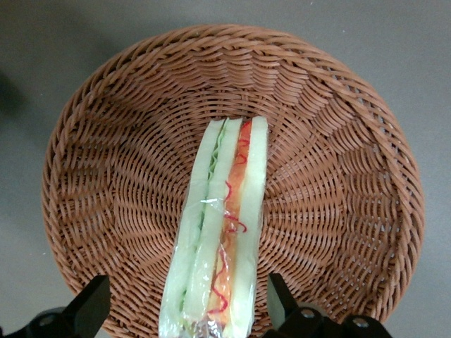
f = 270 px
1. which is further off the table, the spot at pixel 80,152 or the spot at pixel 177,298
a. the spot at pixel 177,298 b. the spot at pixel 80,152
a. the spot at pixel 177,298
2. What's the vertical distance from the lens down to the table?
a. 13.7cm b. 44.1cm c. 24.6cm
c. 24.6cm
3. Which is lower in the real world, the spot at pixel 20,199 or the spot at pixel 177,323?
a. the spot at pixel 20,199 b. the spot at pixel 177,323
a. the spot at pixel 20,199
